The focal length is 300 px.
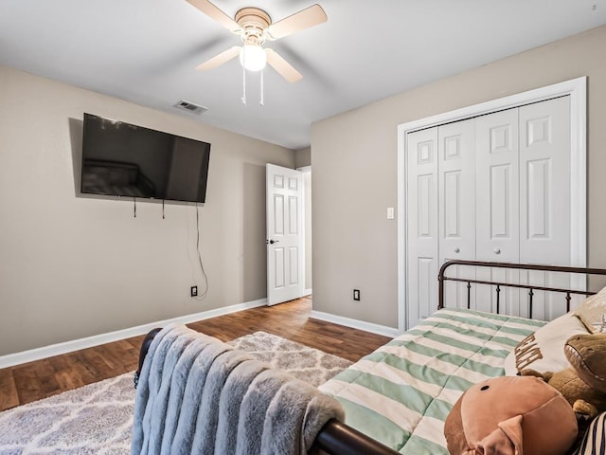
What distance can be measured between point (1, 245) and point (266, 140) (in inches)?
124

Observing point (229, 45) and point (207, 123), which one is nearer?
point (229, 45)

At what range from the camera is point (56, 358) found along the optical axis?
259 centimetres

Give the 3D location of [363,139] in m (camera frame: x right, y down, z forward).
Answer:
(0.65, -0.95, 3.25)

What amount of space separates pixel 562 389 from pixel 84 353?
335 cm

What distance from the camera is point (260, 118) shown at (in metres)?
3.54

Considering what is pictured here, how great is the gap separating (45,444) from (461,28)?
346 cm

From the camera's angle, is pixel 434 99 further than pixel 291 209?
No

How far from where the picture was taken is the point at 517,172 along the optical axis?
2.29 metres

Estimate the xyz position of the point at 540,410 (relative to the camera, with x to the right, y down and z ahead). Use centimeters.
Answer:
(48, 37, 60)

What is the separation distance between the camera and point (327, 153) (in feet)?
11.8

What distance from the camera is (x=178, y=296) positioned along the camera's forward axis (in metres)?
3.51

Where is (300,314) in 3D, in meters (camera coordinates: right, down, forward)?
(-0.03, 1.13, 3.91)

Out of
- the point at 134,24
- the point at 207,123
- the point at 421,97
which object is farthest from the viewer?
the point at 207,123

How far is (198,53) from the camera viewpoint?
226 cm

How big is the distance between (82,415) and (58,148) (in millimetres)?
2238

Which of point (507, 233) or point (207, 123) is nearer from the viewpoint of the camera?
point (507, 233)

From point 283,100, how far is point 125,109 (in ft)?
5.41

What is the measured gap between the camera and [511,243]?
7.62 feet

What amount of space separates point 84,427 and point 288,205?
3432 mm

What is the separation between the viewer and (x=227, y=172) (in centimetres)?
401

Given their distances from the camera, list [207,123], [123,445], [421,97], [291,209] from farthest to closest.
[291,209] → [207,123] → [421,97] → [123,445]

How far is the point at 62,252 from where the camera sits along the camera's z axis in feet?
8.93
